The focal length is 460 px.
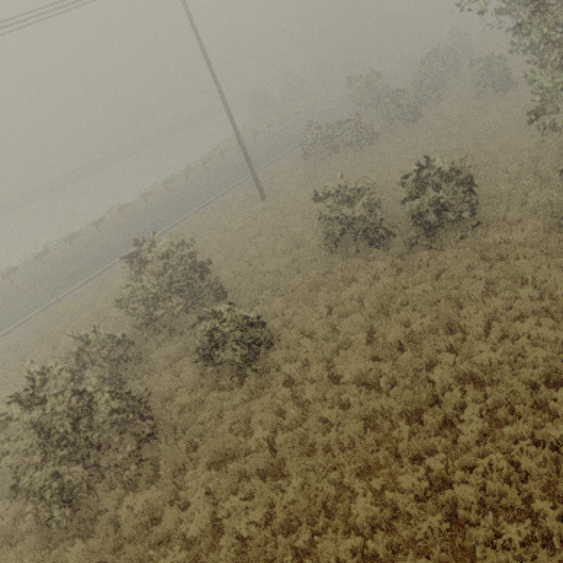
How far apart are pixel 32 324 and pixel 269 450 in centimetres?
1580

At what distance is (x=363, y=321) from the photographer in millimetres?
13528

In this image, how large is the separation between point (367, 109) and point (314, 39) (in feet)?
104

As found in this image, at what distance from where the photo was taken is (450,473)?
891 cm

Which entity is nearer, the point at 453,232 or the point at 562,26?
the point at 562,26

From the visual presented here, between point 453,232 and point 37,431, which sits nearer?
point 37,431

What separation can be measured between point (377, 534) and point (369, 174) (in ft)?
61.0

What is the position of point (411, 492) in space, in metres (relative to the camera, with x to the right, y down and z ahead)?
(2.61, 4.13, 9.07)

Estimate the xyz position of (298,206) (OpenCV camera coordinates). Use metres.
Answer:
(1.03, -4.01, 24.45)

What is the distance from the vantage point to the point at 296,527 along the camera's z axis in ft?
31.4

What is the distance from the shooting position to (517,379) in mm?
9452

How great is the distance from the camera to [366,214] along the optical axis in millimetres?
16216

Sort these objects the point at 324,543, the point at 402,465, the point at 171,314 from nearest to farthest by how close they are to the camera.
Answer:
the point at 324,543 < the point at 402,465 < the point at 171,314

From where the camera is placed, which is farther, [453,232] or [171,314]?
[171,314]

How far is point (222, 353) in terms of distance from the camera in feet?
43.9

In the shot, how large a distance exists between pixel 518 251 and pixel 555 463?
7.15 metres

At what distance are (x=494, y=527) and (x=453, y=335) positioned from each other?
496 centimetres

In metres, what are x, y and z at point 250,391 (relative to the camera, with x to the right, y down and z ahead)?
(-0.76, 3.03, 13.52)

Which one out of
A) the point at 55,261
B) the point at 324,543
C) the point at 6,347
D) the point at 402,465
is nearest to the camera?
the point at 324,543

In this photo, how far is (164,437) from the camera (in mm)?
12768

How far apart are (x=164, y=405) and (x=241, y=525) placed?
5.88m
